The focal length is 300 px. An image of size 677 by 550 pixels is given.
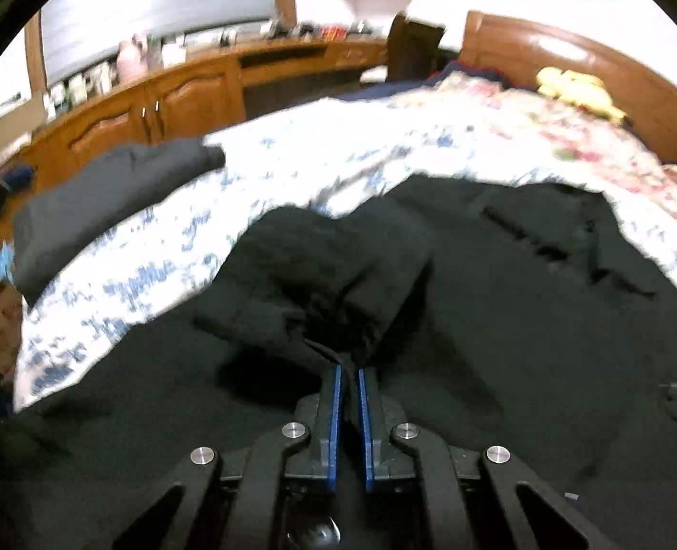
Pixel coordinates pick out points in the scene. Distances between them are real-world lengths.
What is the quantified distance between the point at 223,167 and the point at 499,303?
0.369 meters

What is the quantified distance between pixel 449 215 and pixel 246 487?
0.237 m

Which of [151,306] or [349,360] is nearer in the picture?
[349,360]

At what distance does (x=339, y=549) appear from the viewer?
0.235 feet

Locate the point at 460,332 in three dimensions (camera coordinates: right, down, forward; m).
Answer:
(0.065, 0.030, 0.146)

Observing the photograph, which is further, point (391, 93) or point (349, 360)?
point (391, 93)

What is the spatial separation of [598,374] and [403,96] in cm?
85.9

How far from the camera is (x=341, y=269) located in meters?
0.152

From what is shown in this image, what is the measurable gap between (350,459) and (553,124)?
3.650 feet

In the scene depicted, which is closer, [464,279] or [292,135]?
[464,279]

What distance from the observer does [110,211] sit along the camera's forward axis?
296 millimetres

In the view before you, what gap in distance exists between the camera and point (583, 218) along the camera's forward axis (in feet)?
0.742

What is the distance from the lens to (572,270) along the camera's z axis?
0.184m

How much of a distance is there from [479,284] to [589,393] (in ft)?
0.324

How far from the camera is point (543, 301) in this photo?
0.163 metres

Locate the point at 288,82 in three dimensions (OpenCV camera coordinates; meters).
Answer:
(-0.238, -0.901, 1.153)

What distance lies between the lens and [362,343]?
13.8cm

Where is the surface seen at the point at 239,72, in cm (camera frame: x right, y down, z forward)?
(-39.7, -81.2, 92.8)

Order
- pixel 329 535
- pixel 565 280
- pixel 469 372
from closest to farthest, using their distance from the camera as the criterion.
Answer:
1. pixel 329 535
2. pixel 469 372
3. pixel 565 280

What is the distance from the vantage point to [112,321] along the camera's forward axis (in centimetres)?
16.8

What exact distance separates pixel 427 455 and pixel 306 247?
0.116 metres

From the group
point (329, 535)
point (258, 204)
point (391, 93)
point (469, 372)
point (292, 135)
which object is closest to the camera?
point (329, 535)

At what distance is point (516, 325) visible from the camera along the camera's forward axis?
15.0 cm
